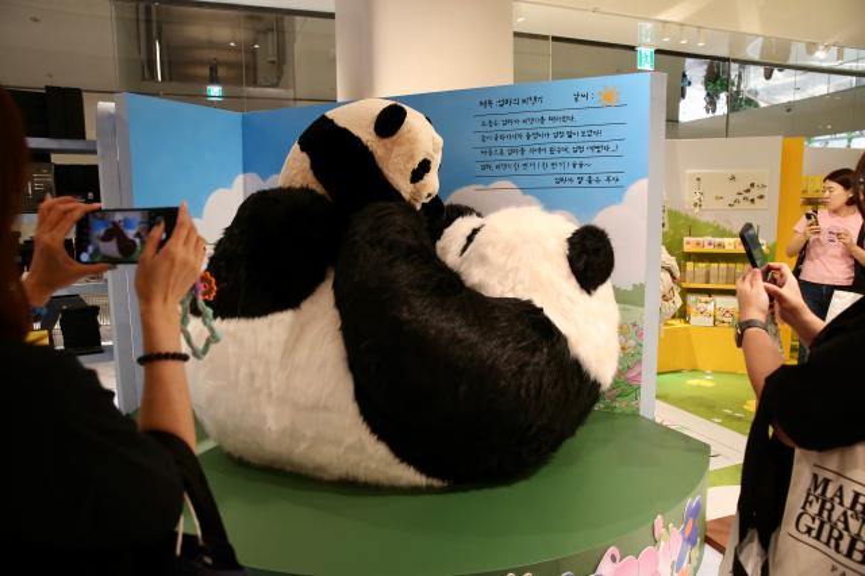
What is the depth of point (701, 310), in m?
4.54
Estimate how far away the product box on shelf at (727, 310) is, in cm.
449.6
